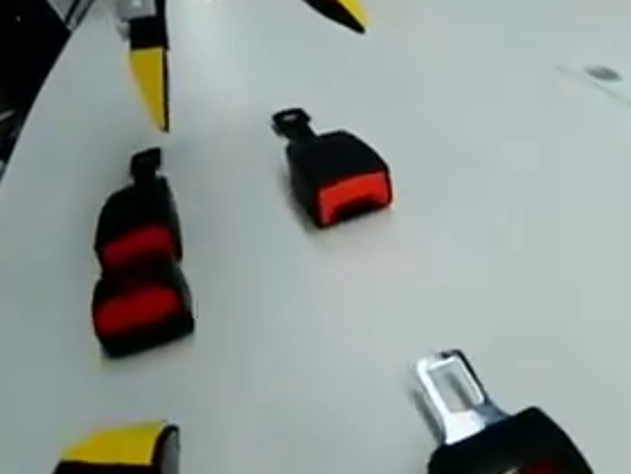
dist the spot at pixel (249, 195) to the spot at pixel (623, 73) in centimetres? Leave out the unit.
Answer: 39.7
depth from camera for the spot at pixel (327, 427)
Report lengths in centimetres. Leave out the unit.
Answer: 18.4
How far do you reckon the spot at pixel (625, 12) is from the spot at pixel (154, 454) in centimetres? Leave out the unit.
Answer: 82.1
How far from the camera would you say the spot at pixel (625, 12) is in centimetres? Leave out the unit.
Answer: 58.1
Camera-to-spot at pixel (249, 195) range in centimetres? Leave out the unit.
Answer: 31.6
Distance, the spot at pixel (327, 427) to the spot at pixel (449, 41) in centimetres? Leave out the unit.
Answer: 45.8
Which is closest to the camera between the spot at pixel (623, 73) and the spot at pixel (625, 348)?
Answer: spot at pixel (625, 348)
The spot at pixel (154, 454) and the spot at pixel (449, 41): which one is nearer to the camera?
Answer: spot at pixel (154, 454)
